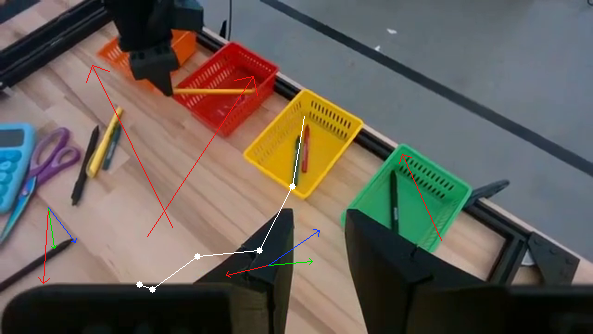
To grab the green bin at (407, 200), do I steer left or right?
Right

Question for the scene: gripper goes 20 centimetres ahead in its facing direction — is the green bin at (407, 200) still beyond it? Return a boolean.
True

